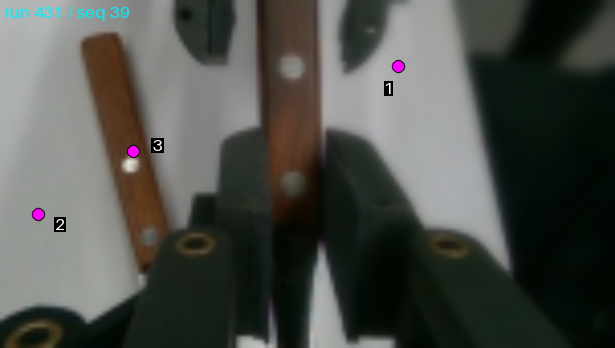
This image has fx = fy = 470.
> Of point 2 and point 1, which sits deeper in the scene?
point 1
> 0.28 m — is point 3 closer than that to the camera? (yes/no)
yes
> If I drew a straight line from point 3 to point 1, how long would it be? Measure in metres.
0.116 m
